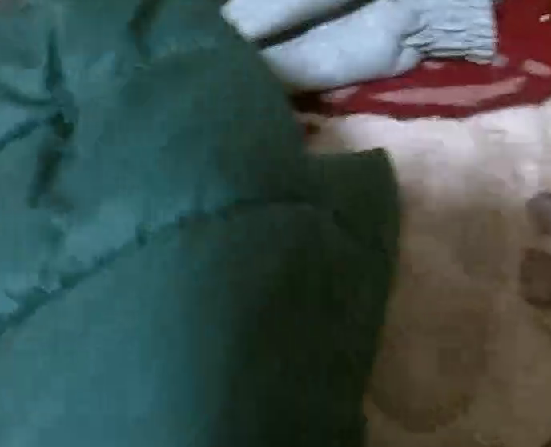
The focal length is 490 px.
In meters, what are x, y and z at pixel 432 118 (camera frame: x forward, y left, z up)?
(0.223, -0.076, 0.052)

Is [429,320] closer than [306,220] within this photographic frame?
No

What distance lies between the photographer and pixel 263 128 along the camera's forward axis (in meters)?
0.09

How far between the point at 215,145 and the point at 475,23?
0.21m

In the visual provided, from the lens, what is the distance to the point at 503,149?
0.21m

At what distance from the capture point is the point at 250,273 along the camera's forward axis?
7.7 centimetres

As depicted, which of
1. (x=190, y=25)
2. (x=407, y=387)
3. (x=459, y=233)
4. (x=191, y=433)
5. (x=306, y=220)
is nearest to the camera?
(x=191, y=433)

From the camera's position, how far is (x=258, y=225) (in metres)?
0.08

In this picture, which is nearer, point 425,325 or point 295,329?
point 295,329

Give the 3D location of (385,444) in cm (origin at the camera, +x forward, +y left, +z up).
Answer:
(11.9, -3.2, -5.5)

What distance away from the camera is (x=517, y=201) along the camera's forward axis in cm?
18.6

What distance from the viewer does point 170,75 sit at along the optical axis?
0.319ft

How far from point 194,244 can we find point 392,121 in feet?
0.56

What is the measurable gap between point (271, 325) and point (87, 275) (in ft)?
0.11

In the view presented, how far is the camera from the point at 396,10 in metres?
0.22

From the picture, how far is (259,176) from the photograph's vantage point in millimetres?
87

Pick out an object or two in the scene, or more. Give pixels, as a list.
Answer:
- green puffer jacket [102, 281]
